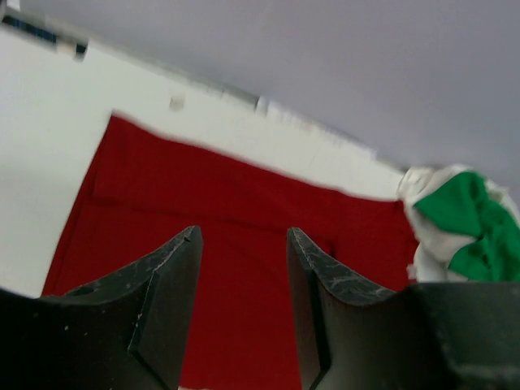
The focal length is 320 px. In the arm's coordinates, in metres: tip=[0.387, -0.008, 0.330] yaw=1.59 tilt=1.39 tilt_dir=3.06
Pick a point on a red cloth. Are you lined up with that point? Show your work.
Red cloth: at (149, 186)
Going straight down, the gripper lands at: (130, 312)
Error right in the image ≈ -0.007 m (measured in the arm's xy plane; from this camera angle, the point appears right of the landing spot)
Error up in the image ≈ 0.166 m
Image right, in the arm's axes = (cos(yaw), sin(yaw)) = (cos(1.59), sin(1.59)) = (-0.019, 1.000)
Image up, in the arm's axes = (-sin(yaw), cos(yaw)) = (-1.000, -0.019)
Move = error right * image right + error up * image up = -0.007 * (-0.019, 1.000) + 0.166 * (-1.000, -0.019) = (-0.166, -0.010) m
New position = tip + move = (0.387, -0.008) + (-0.166, -0.010) = (0.221, -0.018) m
Length of the move = sqrt((-0.166)^2 + (-0.010)^2) = 0.166 m
Lined up (within 0.02 m)? 0.166 >= 0.02, so no
